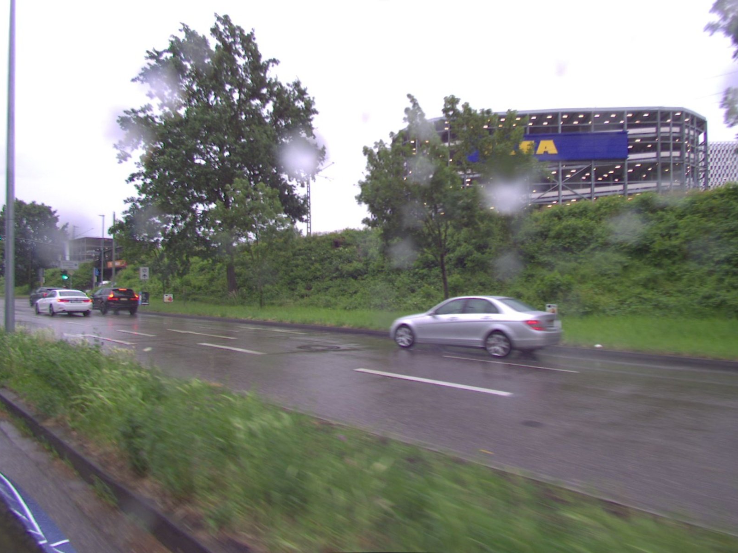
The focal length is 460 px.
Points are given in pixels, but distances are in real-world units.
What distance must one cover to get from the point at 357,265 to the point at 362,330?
16976 millimetres

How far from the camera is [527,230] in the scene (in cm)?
2755

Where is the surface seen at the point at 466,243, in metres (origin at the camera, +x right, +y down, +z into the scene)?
(6.34, -2.09, 29.73)

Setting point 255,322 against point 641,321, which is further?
point 255,322

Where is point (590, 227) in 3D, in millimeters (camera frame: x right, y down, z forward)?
(12227, -2647, 24999)

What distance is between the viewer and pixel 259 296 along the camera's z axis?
34859 millimetres

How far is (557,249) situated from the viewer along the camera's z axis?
24108 millimetres

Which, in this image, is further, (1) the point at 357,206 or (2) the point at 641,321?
(1) the point at 357,206

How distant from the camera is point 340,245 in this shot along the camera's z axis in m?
38.0

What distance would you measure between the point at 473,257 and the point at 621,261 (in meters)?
8.84

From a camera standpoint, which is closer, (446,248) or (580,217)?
(446,248)

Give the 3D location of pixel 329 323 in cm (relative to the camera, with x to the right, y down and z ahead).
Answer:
(-165, 191, 1937)

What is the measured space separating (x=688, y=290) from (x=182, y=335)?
18.6 metres

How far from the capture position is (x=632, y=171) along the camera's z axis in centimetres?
7351

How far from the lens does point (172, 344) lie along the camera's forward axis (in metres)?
13.5

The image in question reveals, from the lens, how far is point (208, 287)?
45221mm

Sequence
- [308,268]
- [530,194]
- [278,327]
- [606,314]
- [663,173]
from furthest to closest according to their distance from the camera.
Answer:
[663,173]
[308,268]
[530,194]
[278,327]
[606,314]

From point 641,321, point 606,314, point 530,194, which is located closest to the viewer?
point 641,321

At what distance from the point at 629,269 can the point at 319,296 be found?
19337 millimetres

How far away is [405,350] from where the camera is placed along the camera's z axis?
1644cm

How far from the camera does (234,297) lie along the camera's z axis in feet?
125

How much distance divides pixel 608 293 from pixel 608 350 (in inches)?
377

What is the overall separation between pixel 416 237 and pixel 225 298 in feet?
86.7
